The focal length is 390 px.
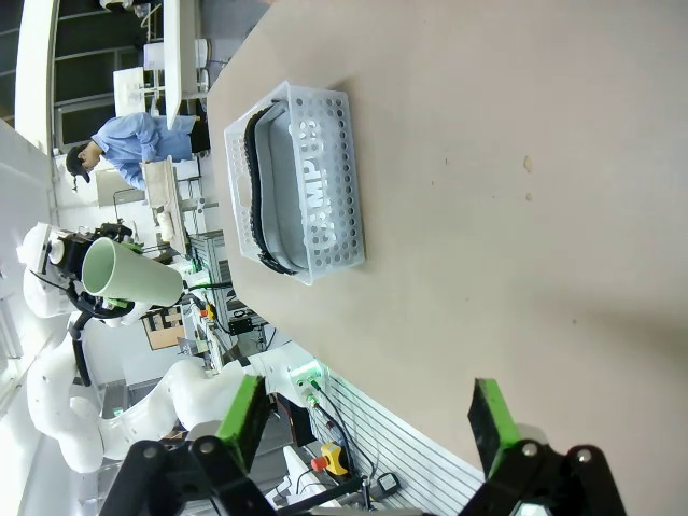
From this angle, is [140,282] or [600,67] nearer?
[600,67]

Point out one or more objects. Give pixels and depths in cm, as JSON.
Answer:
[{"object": "basket", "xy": [323, 182], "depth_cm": 40.1}]

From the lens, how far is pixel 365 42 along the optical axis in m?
0.357

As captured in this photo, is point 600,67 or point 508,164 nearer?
point 600,67

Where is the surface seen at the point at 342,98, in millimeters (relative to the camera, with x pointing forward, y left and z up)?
(399, 1, 173)

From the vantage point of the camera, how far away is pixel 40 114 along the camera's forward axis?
13.064 ft

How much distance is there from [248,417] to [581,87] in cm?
24.0

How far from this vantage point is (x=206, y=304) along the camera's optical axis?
92.24 inches

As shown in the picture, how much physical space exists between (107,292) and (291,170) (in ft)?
1.031

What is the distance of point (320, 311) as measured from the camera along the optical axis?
1.933 ft

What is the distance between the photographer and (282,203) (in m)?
0.431

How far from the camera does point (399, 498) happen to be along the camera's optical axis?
76.0cm

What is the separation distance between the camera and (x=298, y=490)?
0.998m

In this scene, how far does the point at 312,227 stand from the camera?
0.403 metres

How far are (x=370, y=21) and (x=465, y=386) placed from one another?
0.364 m

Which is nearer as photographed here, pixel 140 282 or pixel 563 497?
pixel 563 497

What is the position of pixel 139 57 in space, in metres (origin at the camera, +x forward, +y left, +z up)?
(4.652, 2.993, 2.949)

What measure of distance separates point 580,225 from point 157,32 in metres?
6.192
